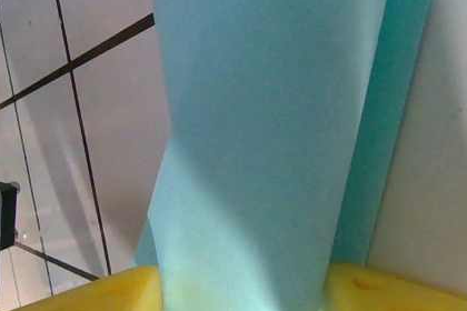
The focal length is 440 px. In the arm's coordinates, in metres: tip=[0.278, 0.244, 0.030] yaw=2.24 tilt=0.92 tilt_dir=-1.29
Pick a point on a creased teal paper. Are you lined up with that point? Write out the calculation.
Creased teal paper: pixel (279, 23)
Going straight down, the gripper lands at: (251, 280)
Error right in the image ≈ 0.004 m
Error up in the image ≈ 0.055 m
Image right, in the arm's axes = (cos(yaw), sin(yaw)) = (cos(2.24), sin(2.24)) = (-0.620, 0.784)
Image up, in the arm's axes = (-sin(yaw), cos(yaw)) = (-0.784, -0.620)
Move = error right * image right + error up * image up = 0.004 * (-0.620, 0.784) + 0.055 * (-0.784, -0.620) = (-0.046, -0.031) m
Goal = tip + move = (0.278, 0.244) + (-0.046, -0.031) = (0.232, 0.213) m
Length of the move = sqrt((-0.046)^2 + (-0.031)^2) = 0.055 m
Lined up (within 0.02 m)? 0.055 >= 0.02, so no
